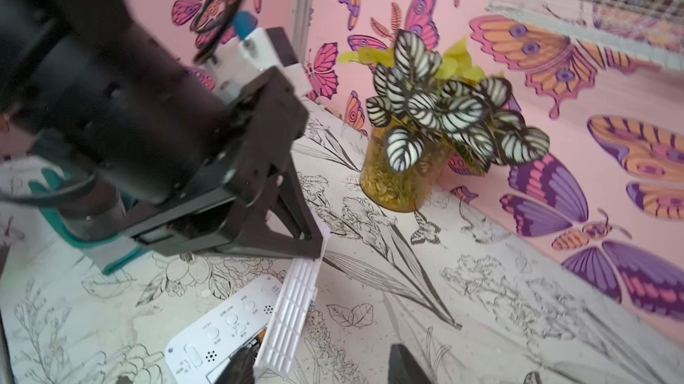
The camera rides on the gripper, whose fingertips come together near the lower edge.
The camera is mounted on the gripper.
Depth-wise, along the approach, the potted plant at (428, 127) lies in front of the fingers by 27.4 centimetres.
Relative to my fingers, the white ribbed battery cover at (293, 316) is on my left.
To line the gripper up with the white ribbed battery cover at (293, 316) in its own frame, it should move 1.7 centimetres to the left and 4.3 centimetres down.
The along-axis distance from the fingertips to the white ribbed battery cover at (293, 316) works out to 5.8 centimetres.
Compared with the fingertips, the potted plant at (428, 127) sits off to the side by 12.3 centimetres to the right.
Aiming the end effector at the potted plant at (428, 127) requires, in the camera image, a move up.
